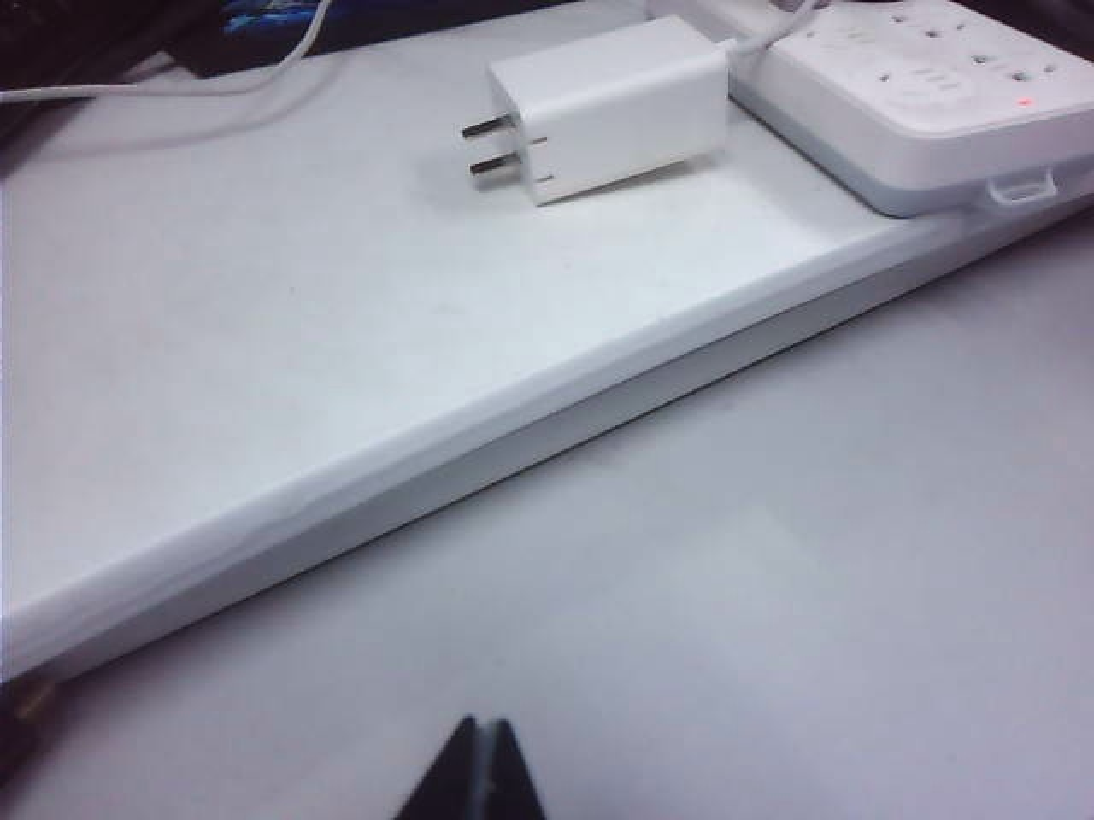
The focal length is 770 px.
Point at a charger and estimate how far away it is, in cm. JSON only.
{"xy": [616, 106], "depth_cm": 23.4}
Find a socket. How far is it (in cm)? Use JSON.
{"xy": [930, 96], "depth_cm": 23.0}
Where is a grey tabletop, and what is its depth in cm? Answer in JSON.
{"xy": [770, 564], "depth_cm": 20.8}
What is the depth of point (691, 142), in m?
0.251
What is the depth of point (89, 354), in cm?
19.8
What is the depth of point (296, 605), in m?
0.201
